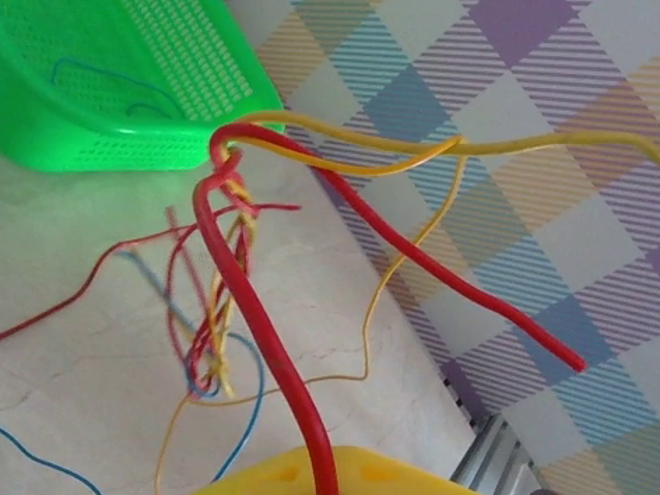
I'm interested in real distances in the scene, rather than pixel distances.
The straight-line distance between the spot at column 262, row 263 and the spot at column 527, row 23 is 416mm.
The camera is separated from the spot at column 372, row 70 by 738mm.
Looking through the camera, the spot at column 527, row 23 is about 639mm away.
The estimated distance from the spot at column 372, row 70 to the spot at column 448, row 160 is 158mm.
